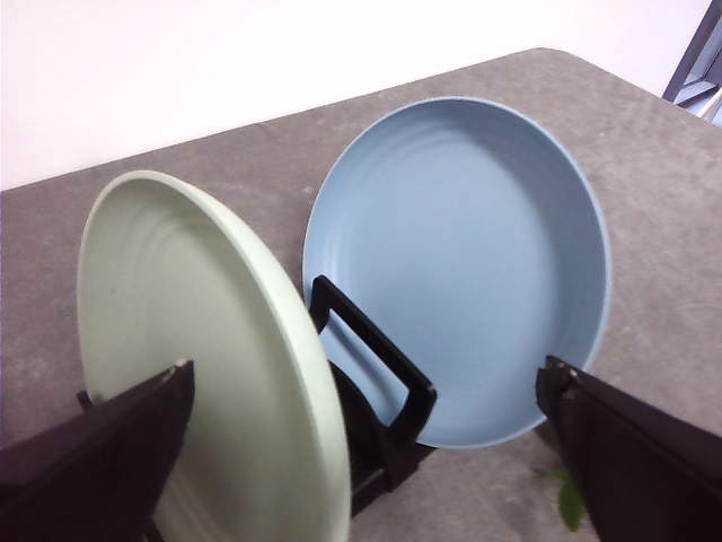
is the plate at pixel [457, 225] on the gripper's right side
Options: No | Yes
Yes
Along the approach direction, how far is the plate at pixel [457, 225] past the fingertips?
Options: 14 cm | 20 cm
20 cm
